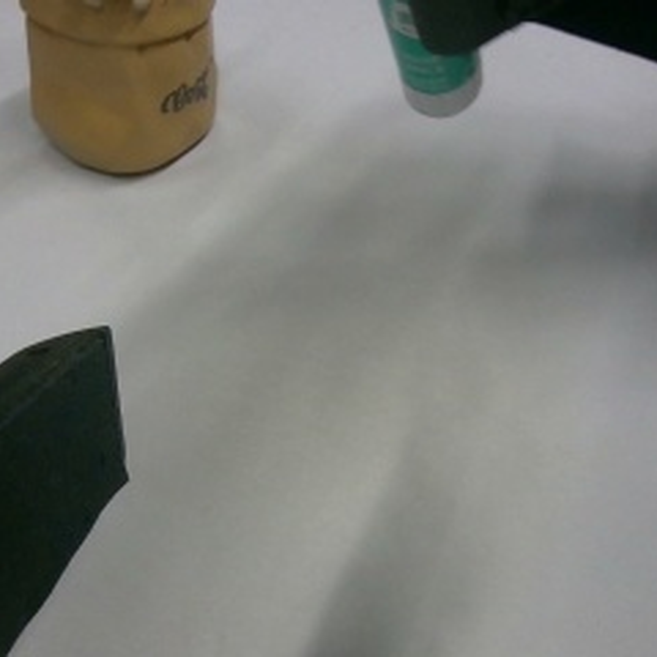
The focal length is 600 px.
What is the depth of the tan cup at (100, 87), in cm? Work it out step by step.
True span: about 7.6 cm
Edges: (31, 87), (214, 87)
Span in pixels = 214 - 31 = 183 px
Depth = focal length * true span / span in pixels = 600 * 7.6 / 183 = 24.9 cm
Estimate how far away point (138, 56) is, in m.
0.23
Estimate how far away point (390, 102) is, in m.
0.34
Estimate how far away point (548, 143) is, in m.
0.34
